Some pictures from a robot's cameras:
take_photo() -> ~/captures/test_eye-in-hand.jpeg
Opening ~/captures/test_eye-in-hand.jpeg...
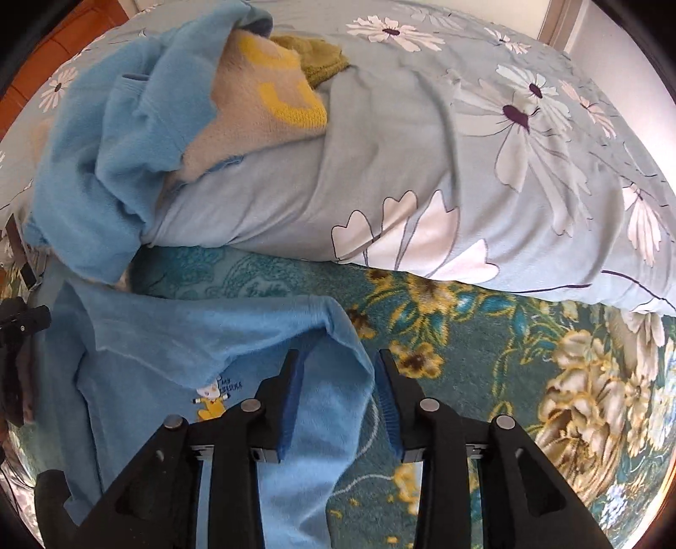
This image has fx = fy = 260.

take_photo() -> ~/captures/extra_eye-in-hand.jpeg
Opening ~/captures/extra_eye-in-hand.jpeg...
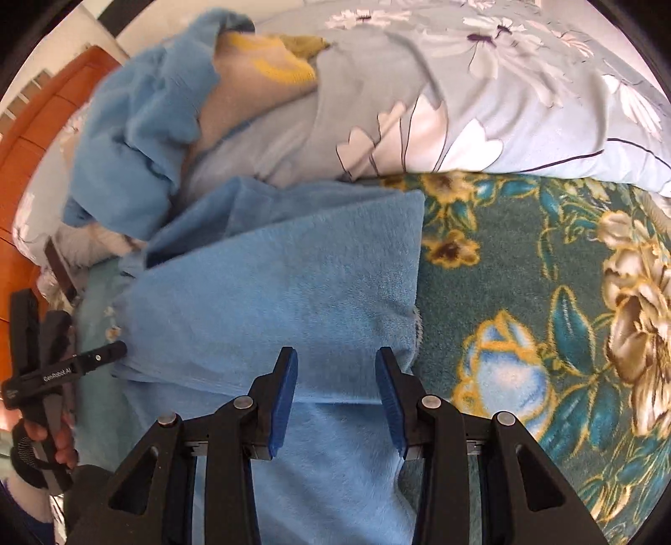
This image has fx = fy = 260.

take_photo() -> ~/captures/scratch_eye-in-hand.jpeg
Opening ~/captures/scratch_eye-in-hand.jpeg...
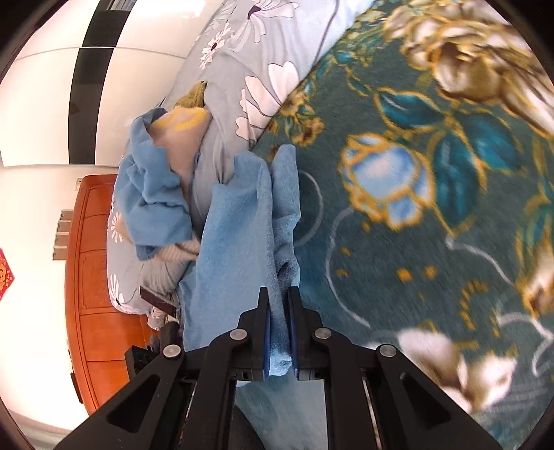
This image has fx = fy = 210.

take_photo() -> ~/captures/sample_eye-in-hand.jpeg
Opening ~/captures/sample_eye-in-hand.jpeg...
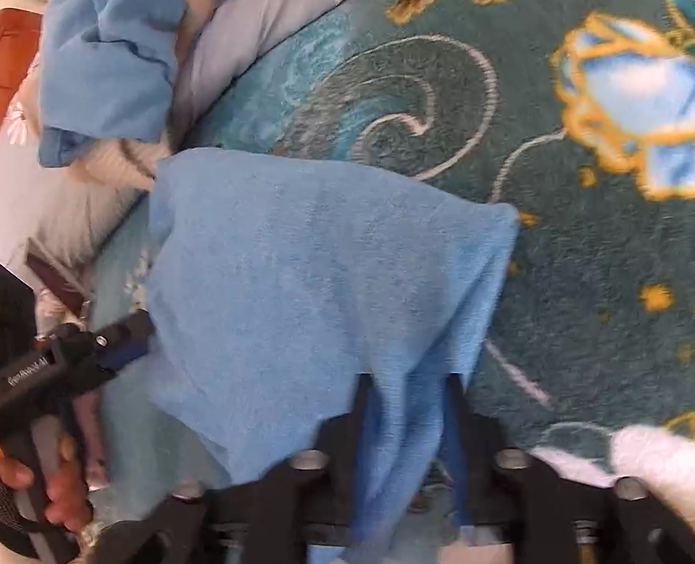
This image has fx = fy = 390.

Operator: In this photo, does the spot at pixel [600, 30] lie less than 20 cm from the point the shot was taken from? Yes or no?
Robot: yes
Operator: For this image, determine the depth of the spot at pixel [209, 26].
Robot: approx. 25.5 cm
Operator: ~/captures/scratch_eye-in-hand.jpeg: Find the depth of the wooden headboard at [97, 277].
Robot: approx. 84.1 cm
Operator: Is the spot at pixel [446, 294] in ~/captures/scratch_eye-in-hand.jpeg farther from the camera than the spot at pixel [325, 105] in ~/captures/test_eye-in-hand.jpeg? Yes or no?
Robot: no
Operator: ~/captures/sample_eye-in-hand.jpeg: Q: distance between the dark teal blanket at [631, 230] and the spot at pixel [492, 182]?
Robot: approx. 5.9 cm
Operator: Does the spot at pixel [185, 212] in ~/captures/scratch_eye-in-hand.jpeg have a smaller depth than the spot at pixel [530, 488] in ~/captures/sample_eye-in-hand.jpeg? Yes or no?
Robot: no
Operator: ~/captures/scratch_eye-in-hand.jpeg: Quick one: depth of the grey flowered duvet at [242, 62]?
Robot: approx. 20.2 cm
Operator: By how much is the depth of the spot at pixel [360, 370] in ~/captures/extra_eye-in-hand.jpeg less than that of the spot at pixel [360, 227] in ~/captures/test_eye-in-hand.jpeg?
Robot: 4.4 cm
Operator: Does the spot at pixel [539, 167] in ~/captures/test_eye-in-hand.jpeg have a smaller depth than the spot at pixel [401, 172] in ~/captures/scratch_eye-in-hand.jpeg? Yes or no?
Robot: no
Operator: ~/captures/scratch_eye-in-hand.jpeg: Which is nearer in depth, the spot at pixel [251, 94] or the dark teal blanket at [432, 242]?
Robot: the dark teal blanket at [432, 242]
